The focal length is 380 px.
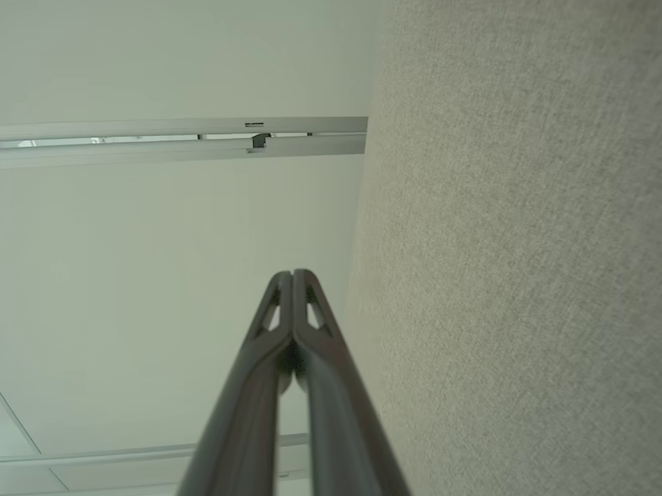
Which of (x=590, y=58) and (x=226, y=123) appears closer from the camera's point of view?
(x=590, y=58)

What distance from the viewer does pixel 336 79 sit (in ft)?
2.078

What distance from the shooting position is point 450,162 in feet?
0.782

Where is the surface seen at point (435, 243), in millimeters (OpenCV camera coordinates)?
(68, -3, 259)

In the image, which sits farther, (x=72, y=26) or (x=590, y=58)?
(x=72, y=26)

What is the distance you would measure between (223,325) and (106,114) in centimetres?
51.3

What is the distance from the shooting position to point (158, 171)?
0.639 meters

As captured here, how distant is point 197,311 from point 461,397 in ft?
2.302

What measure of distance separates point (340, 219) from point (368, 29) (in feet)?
1.123

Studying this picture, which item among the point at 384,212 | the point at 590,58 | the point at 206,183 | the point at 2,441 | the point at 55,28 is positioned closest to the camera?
the point at 590,58

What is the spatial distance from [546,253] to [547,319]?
0.029 meters

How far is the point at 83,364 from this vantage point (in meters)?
0.830

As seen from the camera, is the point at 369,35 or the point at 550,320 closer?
the point at 550,320

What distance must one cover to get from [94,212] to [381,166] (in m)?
0.571

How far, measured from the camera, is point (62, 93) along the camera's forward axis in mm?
540

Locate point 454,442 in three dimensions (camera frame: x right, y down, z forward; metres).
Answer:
(0.078, 0.124, 0.247)

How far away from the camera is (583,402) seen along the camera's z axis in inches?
6.30

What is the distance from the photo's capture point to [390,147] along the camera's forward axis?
12.94 inches

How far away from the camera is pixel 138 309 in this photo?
0.780 m

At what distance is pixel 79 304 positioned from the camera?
0.739 metres

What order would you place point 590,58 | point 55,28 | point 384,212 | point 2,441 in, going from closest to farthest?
point 590,58 → point 384,212 → point 55,28 → point 2,441

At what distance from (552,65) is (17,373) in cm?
113.9

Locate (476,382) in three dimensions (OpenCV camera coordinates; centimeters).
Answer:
(8.2, 7.7, 22.3)
